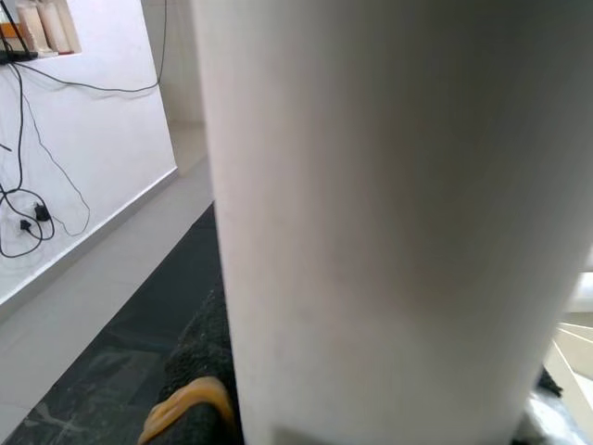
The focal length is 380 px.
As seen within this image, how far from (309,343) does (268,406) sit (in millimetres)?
18

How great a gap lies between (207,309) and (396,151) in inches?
2.19

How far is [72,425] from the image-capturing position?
29.7cm

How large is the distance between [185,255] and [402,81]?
0.48 m

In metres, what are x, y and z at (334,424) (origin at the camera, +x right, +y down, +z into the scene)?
(0.006, 0.038, 0.067)

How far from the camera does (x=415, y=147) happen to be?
0.144ft

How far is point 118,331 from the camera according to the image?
1.249 ft

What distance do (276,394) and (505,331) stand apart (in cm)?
4.0

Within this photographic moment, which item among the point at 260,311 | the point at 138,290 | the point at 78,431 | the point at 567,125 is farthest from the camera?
the point at 138,290

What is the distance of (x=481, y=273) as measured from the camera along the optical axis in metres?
0.05

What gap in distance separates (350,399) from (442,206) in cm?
3.9

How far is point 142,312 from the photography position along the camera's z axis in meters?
0.40

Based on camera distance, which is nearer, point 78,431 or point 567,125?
point 567,125

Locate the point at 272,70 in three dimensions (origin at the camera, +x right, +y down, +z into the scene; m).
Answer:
(-0.003, -0.018, 0.047)

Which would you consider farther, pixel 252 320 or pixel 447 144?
pixel 252 320

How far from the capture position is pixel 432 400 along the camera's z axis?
6.1 cm

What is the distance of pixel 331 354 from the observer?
0.200 feet

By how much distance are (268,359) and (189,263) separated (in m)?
0.43

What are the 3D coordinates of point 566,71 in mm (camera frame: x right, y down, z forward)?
(28, -15, 39)

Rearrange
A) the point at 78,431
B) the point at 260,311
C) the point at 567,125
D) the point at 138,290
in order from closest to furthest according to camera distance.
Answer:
the point at 567,125 < the point at 260,311 < the point at 78,431 < the point at 138,290

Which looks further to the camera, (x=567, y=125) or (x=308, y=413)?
(x=308, y=413)

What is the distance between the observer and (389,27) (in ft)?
0.13

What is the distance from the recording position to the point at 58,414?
1.002ft
